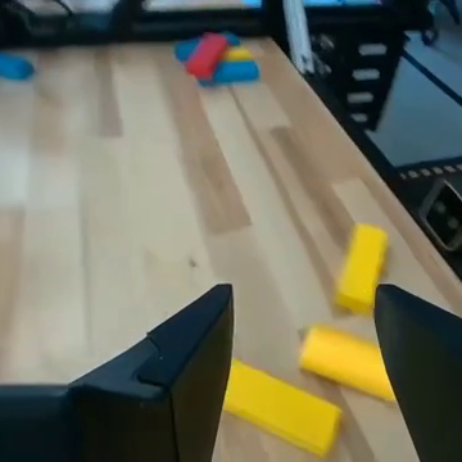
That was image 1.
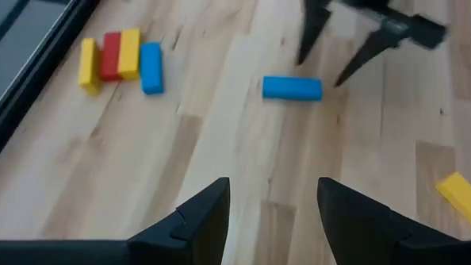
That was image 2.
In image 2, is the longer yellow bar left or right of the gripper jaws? left
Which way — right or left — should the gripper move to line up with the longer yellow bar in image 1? right
